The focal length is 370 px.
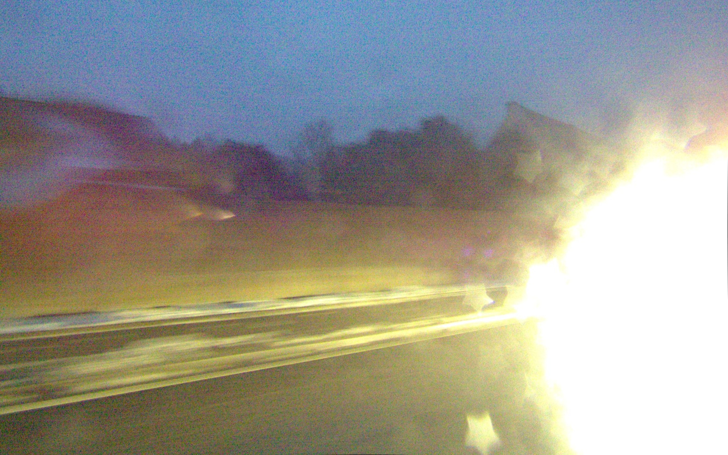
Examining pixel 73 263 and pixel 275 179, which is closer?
pixel 73 263

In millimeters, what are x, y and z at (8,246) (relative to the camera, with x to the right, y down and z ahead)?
(-4724, 208, 4920)

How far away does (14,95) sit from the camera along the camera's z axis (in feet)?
15.7

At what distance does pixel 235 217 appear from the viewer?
6.32 metres

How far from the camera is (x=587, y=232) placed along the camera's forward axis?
12.6 m

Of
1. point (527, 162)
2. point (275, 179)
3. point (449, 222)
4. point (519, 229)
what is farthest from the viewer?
point (275, 179)

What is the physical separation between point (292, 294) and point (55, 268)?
3.45m

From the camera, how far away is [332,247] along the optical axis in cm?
724

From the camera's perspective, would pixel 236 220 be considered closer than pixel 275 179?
Yes

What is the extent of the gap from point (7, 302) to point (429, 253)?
711 cm

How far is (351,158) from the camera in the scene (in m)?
21.1

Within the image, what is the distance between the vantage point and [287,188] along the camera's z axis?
20.5 metres

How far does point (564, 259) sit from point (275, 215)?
373 inches

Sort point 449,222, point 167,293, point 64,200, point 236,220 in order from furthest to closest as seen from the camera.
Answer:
point 449,222
point 236,220
point 167,293
point 64,200

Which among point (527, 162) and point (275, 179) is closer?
point (527, 162)

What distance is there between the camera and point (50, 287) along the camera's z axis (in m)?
5.15

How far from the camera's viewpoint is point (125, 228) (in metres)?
5.55

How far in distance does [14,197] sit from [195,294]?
8.49 feet

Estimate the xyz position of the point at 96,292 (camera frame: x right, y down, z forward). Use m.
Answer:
(-3.94, 0.87, 5.43)

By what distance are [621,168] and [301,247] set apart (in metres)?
31.1

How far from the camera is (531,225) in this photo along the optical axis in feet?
35.1

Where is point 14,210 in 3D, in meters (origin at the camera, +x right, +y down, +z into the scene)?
(-4.65, -0.25, 4.92)

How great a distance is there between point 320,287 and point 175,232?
8.81 ft
